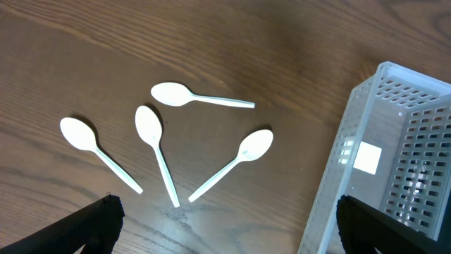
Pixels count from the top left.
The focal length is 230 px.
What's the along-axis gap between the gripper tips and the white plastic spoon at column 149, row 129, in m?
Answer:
0.256 meters.
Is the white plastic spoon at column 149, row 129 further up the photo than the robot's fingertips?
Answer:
Yes.
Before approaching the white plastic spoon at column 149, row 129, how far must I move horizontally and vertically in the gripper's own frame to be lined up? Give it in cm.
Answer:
Left 12.4 centimeters; down 9.3 centimeters.
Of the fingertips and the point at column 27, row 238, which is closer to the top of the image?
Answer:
The fingertips.
